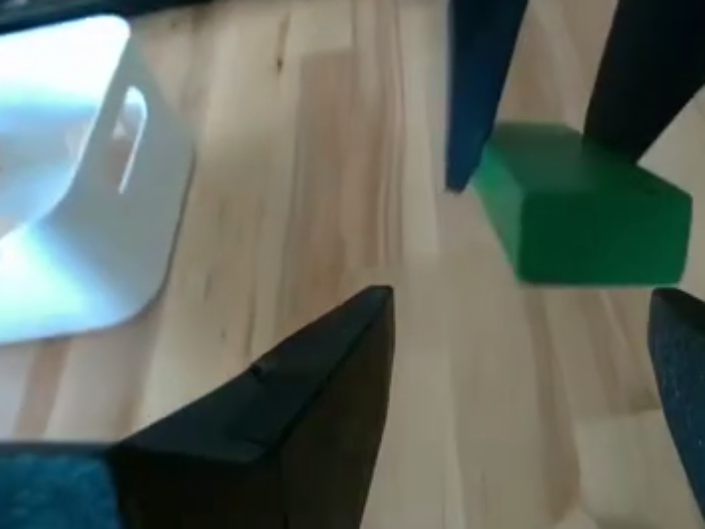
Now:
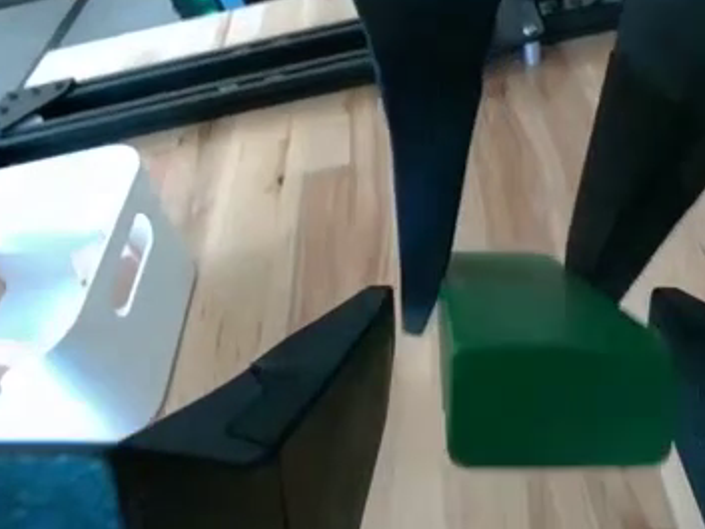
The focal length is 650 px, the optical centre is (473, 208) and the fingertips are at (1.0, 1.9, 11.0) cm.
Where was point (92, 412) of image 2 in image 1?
[89, 288]
